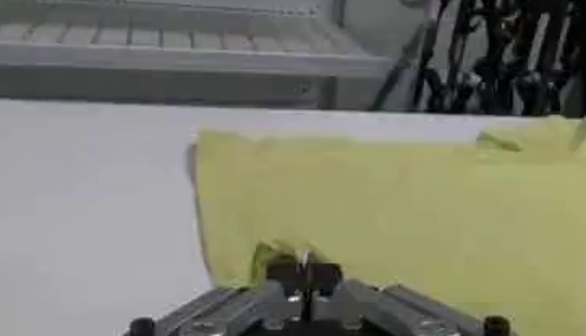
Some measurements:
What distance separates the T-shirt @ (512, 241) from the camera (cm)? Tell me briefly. The camera is 35.5 cm from the T-shirt @ (512, 241).
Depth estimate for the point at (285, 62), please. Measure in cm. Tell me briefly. About 96.3 cm.
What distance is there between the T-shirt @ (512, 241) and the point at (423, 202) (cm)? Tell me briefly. About 6.4 cm.
